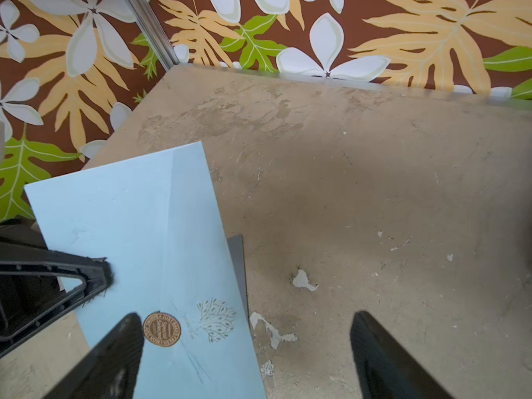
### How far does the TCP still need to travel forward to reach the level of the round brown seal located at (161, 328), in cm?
5.2

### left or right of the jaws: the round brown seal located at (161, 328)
left

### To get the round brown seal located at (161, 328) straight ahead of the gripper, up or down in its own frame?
down

